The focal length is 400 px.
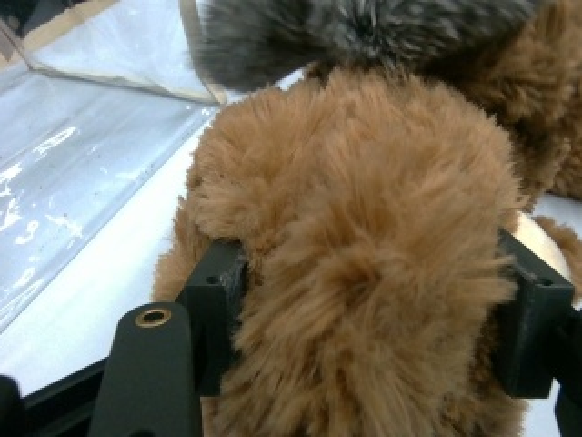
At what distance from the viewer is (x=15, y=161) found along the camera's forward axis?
298 mm

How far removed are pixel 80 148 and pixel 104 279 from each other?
0.417 ft

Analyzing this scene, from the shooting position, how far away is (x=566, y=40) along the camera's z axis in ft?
0.403

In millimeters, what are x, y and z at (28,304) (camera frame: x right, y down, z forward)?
(-137, 45, 217)

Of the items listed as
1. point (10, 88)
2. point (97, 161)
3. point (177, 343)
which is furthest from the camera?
point (10, 88)

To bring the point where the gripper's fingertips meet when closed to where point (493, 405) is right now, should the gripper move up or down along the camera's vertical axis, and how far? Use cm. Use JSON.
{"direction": "down", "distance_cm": 3.1}

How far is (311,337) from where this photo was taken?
0.071m

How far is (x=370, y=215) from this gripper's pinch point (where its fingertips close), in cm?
3.7

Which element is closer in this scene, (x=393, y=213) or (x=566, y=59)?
(x=393, y=213)

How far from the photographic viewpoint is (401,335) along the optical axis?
0.070 m

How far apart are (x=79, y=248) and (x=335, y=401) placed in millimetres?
217

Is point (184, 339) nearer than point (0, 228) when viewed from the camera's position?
Yes

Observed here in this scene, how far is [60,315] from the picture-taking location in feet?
0.693

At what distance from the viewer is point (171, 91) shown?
33.7 cm

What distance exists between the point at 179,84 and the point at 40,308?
0.198m

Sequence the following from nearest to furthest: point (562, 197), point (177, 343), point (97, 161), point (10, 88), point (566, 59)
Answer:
point (177, 343), point (566, 59), point (562, 197), point (97, 161), point (10, 88)

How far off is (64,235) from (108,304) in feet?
0.207

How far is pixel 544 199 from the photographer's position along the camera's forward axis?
23.8 centimetres

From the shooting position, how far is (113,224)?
25.0 centimetres

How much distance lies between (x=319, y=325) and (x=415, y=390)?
2.1 cm

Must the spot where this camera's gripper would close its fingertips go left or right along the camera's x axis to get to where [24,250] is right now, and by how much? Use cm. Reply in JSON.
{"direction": "left", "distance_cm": 17.4}

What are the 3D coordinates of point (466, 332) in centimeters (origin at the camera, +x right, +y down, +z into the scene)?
(3.3, 2.2, 7.2)

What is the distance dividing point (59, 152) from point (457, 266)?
0.310 m

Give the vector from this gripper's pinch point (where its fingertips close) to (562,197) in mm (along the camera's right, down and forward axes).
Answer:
(154, -21, 125)

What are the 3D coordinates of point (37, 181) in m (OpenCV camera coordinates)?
(-0.171, -0.025, 0.282)

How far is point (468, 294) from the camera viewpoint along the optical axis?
0.233 feet
